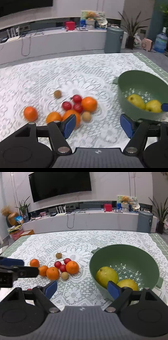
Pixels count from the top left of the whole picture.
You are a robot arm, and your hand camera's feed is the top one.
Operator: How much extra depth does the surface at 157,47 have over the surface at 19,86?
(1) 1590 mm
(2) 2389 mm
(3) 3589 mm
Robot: (1)
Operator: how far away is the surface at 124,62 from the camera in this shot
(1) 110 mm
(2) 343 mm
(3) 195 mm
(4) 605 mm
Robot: (4)
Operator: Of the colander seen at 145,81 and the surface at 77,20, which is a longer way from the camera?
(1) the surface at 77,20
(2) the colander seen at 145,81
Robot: (1)
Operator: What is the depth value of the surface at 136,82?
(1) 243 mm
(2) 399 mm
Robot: (2)
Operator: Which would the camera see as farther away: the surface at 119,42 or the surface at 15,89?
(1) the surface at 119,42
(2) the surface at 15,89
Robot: (1)
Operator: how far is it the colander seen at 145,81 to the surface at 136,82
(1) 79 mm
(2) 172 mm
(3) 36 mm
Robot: (3)
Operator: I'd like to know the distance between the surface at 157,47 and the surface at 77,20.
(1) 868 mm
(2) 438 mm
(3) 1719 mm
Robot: (3)
